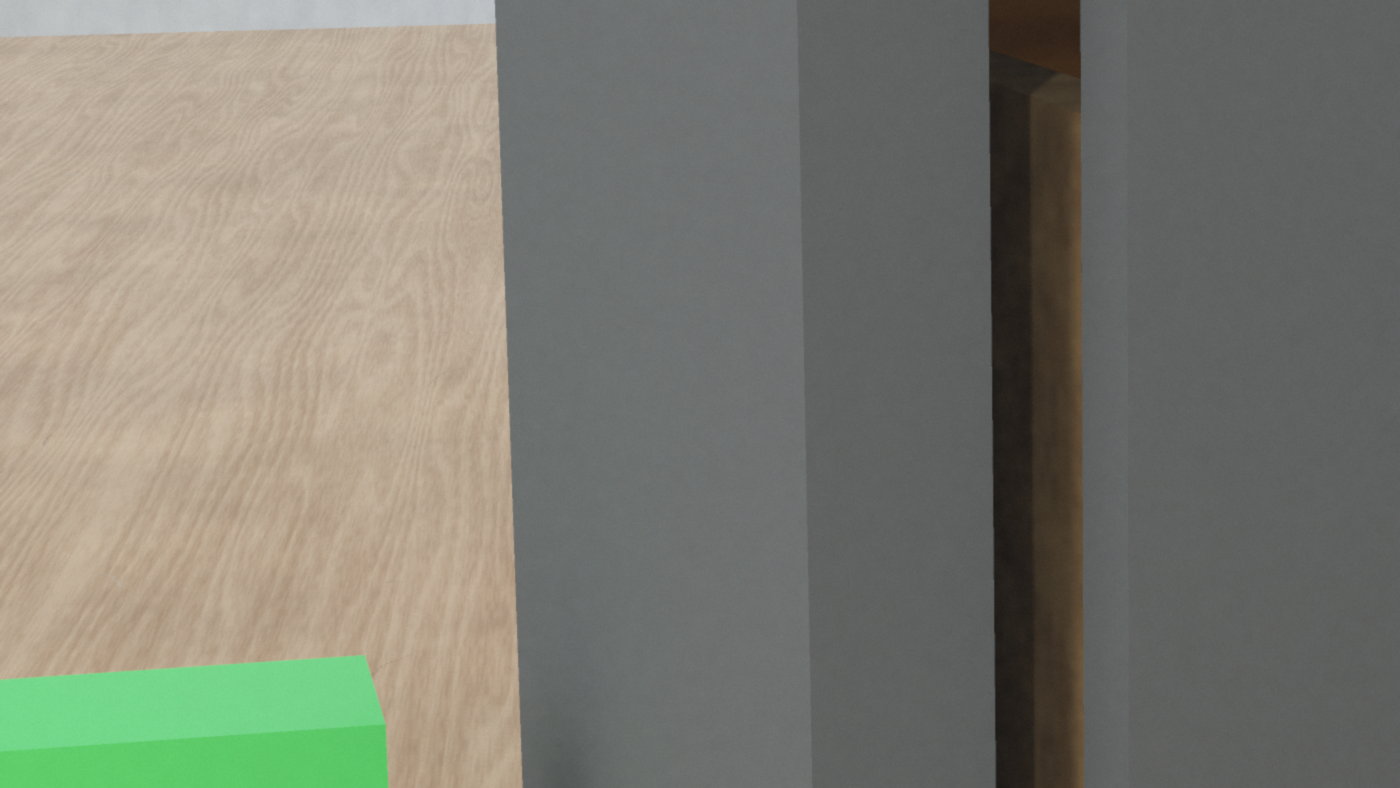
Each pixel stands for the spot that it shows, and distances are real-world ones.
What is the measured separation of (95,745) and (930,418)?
0.135 m

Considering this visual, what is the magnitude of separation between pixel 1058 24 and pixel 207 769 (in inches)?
5.85

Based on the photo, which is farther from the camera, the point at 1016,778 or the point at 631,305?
the point at 631,305

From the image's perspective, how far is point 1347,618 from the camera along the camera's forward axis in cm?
28.5

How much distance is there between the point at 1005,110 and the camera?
31.5 centimetres

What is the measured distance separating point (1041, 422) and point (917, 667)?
0.097 ft

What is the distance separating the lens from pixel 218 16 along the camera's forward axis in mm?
4492

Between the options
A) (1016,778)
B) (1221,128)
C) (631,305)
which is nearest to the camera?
(1221,128)

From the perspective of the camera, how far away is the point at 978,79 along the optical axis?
28.3cm

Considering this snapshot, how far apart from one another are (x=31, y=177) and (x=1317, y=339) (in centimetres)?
95.9

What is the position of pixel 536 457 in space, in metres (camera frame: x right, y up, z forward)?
(-0.020, -0.008, 0.438)

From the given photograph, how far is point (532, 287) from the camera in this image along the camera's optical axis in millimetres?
432

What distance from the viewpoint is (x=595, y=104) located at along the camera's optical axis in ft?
1.239

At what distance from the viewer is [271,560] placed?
645 mm

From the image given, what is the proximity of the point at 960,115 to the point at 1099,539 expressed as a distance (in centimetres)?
3.6

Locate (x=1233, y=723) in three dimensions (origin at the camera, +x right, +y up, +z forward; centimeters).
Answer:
(4.3, -2.6, 28.5)

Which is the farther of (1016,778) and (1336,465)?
(1016,778)

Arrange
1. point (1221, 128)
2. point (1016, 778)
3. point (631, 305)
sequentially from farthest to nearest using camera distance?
1. point (631, 305)
2. point (1016, 778)
3. point (1221, 128)

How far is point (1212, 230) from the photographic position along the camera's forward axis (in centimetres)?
27.7

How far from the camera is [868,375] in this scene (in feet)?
0.938

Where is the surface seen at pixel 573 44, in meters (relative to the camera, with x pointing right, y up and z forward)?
(-0.014, 0.038, 0.390)

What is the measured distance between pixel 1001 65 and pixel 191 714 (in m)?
0.126
